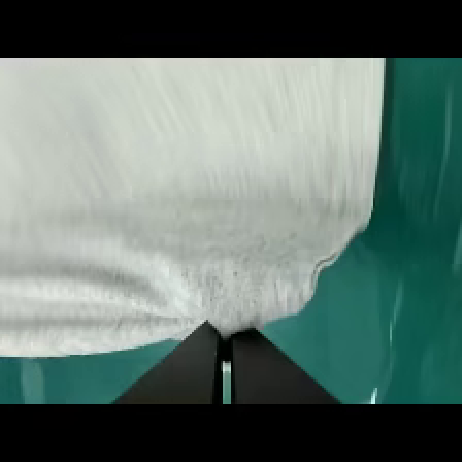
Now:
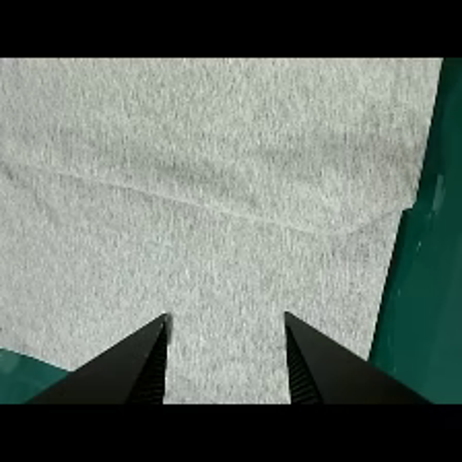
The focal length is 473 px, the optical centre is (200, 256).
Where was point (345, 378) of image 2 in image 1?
on the gripper
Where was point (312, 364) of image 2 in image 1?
on the gripper
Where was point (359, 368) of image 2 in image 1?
on the gripper
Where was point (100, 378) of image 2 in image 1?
on the gripper
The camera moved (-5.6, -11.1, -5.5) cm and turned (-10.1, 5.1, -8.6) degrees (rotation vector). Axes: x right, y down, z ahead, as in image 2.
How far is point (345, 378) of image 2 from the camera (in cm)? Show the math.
Match in image 1: it moves with the camera, so can't triangulate
Depth by eye ≈ 12.0 cm
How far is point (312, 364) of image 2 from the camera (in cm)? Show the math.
Match in image 1: it moves with the camera, so can't triangulate
Depth by eye ≈ 13.5 cm
